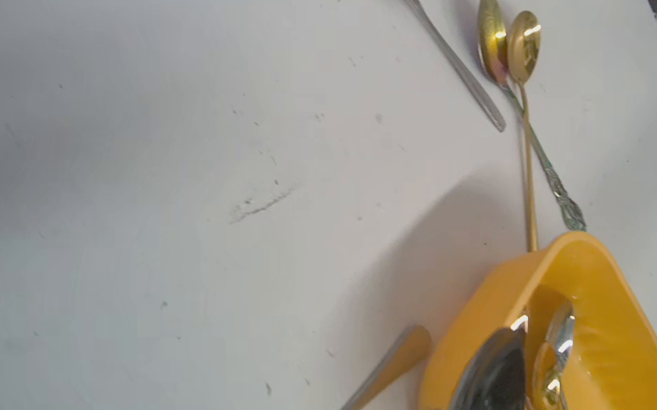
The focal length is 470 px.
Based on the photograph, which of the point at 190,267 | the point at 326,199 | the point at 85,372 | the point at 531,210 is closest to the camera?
the point at 85,372

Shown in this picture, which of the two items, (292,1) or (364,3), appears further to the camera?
(364,3)

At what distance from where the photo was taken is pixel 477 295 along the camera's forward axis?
0.273 meters

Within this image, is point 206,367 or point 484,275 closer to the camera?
point 206,367

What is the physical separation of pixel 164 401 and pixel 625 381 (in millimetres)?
300

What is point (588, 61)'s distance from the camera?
446mm

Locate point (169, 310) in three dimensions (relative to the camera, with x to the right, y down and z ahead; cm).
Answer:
(-6.6, 4.3, 22.8)

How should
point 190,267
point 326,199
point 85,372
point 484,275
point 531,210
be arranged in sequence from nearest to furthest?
point 85,372, point 190,267, point 326,199, point 484,275, point 531,210

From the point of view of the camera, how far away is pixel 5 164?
212mm

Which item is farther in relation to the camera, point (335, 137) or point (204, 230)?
point (335, 137)

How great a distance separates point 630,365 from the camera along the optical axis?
306mm

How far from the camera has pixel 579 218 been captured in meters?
0.383

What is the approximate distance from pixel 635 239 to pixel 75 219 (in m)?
0.462

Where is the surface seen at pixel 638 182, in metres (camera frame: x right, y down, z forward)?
(0.339, -0.022, 0.453)

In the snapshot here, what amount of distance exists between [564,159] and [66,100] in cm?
36.9

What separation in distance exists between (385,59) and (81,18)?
17.2cm

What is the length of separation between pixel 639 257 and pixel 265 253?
38.3 centimetres

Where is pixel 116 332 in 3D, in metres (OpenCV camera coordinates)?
(-0.083, 0.048, 0.218)

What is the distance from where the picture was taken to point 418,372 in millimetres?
277

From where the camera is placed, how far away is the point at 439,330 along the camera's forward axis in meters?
0.291

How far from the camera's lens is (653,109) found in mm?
496

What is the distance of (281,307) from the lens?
250 millimetres

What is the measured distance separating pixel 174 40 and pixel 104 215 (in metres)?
0.088
